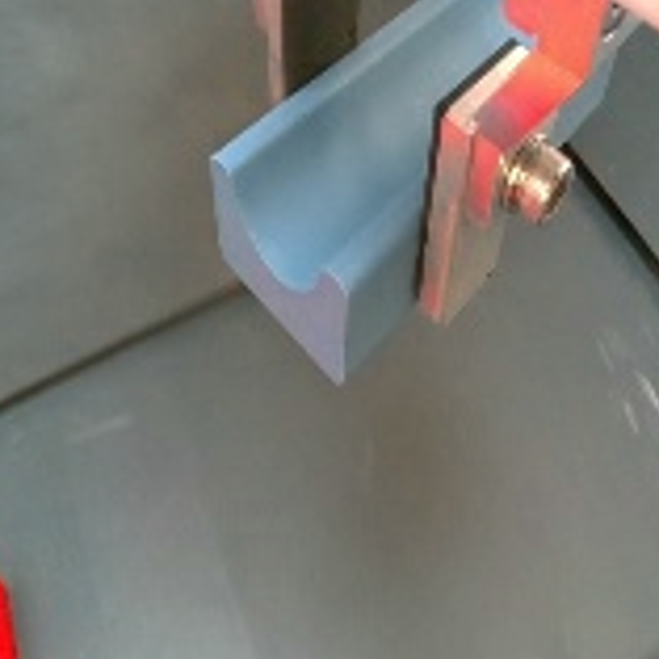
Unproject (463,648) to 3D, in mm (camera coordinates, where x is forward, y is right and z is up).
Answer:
(262, 54, -96)

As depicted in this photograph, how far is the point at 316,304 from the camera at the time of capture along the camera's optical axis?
12.9 centimetres

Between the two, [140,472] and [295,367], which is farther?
[295,367]

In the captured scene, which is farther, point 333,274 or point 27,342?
point 27,342

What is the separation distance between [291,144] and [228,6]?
19.8 centimetres

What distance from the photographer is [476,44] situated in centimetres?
17.2

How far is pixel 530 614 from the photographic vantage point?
26.7 centimetres

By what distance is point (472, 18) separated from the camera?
17.3 cm

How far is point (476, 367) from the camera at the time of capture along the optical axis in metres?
0.32

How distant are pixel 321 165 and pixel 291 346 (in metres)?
0.18

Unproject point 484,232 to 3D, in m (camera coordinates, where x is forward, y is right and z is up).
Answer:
(0.128, 0.030, 0.014)

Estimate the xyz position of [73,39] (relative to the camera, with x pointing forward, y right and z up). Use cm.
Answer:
(29.4, -11.4, 9.7)

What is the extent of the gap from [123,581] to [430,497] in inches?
5.25

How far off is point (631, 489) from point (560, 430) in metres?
0.04

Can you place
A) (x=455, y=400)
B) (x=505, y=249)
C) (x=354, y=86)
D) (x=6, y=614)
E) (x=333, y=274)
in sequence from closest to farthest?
1. (x=333, y=274)
2. (x=354, y=86)
3. (x=6, y=614)
4. (x=455, y=400)
5. (x=505, y=249)

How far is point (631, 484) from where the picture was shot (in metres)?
0.29

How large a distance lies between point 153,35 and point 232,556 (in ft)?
0.59

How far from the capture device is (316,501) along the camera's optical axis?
11.41 inches

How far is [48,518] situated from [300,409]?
0.12m

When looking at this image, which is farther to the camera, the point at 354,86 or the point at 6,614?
the point at 6,614

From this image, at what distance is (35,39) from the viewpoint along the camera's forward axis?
0.950 ft

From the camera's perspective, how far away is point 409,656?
0.26m

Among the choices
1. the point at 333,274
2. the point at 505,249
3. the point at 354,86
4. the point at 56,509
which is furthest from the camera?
the point at 505,249
